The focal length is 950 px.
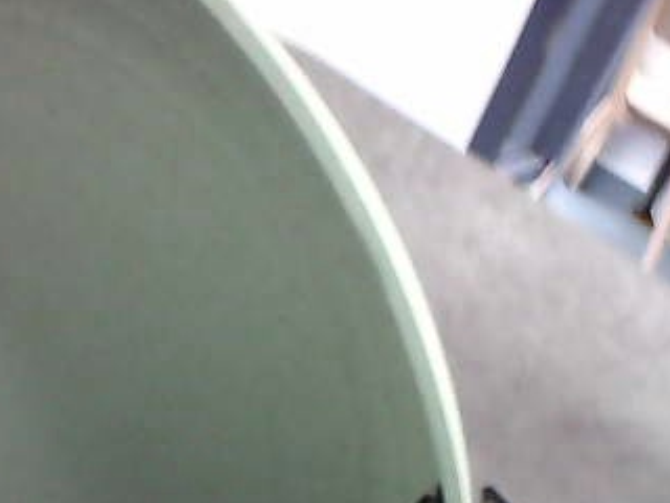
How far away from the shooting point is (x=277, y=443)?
6.13 inches

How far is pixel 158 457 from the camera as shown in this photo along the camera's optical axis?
169 mm

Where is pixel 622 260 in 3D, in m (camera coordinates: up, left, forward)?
(-0.007, -0.252, 0.813)

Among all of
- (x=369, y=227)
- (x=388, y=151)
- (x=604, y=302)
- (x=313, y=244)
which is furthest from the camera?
(x=388, y=151)

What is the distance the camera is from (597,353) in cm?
64.9

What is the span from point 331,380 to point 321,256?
0.066ft

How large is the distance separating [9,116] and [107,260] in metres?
0.03

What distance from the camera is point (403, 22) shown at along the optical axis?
1.20 m

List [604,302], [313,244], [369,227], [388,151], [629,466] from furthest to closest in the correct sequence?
[388,151]
[604,302]
[629,466]
[313,244]
[369,227]

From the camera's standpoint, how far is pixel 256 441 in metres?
0.16

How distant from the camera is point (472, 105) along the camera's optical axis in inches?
60.38

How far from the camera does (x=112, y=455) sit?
0.570 feet

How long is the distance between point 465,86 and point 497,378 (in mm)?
958

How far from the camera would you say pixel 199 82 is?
0.14 m

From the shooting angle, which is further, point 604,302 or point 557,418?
point 604,302

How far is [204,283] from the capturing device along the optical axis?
0.15 metres

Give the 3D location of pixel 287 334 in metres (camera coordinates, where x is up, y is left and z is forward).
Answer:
(-0.013, 0.007, 0.147)

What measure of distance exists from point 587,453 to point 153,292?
43.5 cm

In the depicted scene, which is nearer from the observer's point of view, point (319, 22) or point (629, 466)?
point (629, 466)

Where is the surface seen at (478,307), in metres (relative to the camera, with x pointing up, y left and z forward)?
(-0.038, -0.097, 0.643)

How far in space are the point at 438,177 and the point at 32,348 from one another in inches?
26.15

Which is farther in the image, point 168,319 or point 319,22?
point 319,22
